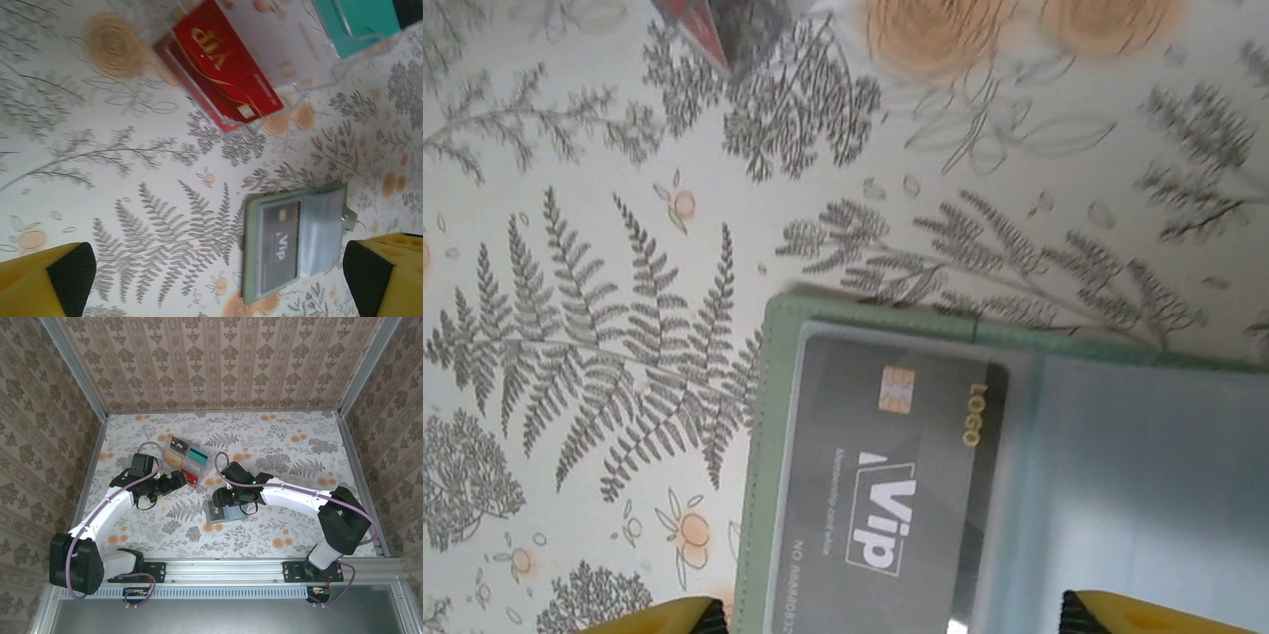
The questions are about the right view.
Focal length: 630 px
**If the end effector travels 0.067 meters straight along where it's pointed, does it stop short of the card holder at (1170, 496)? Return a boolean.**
False

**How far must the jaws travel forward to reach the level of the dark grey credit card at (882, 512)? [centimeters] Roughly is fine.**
6 centimeters

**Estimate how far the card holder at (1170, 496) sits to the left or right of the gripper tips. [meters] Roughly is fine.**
Right 0.06 meters

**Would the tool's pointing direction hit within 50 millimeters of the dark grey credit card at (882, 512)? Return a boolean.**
True

